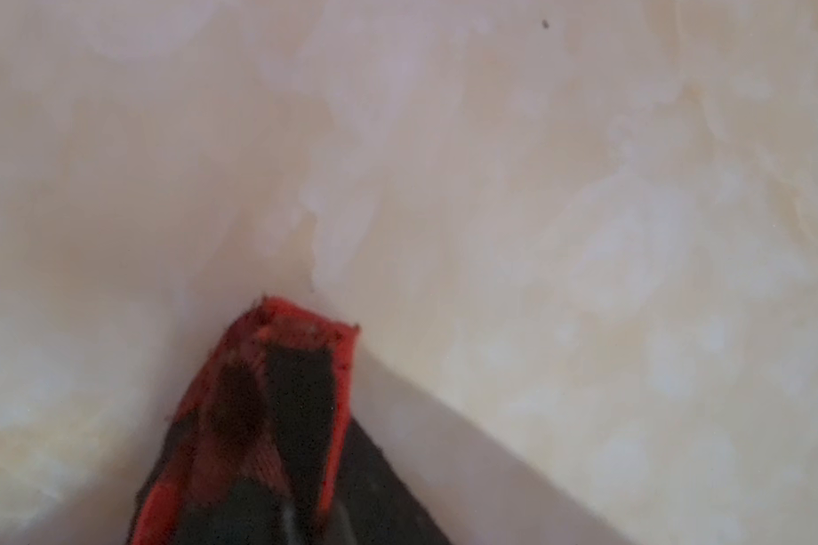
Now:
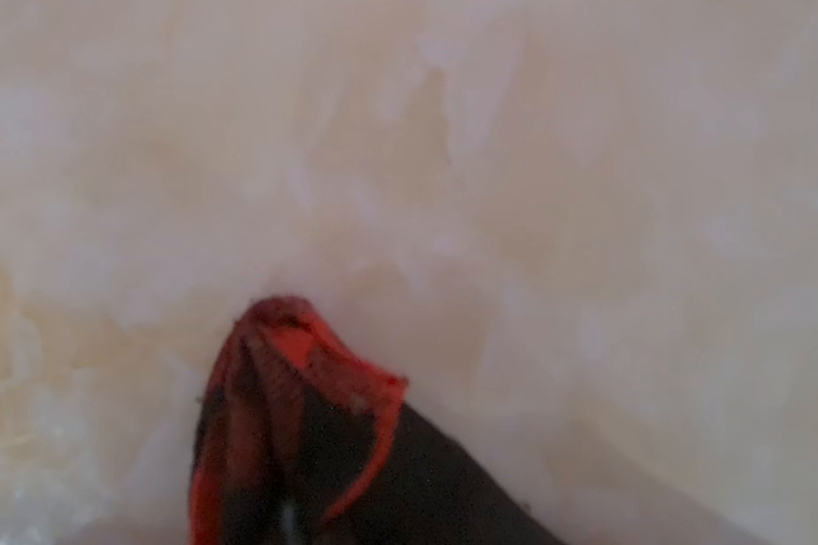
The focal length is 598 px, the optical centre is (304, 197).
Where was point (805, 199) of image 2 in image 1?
[550, 328]
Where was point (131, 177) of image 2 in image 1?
[13, 290]
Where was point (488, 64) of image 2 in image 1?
[352, 213]
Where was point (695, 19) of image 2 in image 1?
[502, 194]
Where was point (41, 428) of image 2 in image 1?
out of view
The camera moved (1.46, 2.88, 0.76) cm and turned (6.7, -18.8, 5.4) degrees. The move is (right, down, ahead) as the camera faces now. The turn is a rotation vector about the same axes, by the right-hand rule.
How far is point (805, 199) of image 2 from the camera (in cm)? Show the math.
In image 1: (550, 328)
Lens distortion: small, but non-square pixels can throw off triangulation
Depth by eye: about 8.2 cm
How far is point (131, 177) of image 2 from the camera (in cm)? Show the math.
In image 1: (13, 290)
Lens distortion: small
Corrected for the turn = (13, 290) rotated by (-6.7, 18.8, -5.4) degrees = (237, 368)
Disparity in y = 368 - 177 = 191 px
Pixels from centre = 368 - 197 = 171 px
Depth = (focal length * move down - pixels from centre * move ahead) / disparity = (598 * 2.88 - 171 * 0.76) / 191 = (1722.24 - 129.96) / 191 = 1592.28 / 191 = 8.3 cm
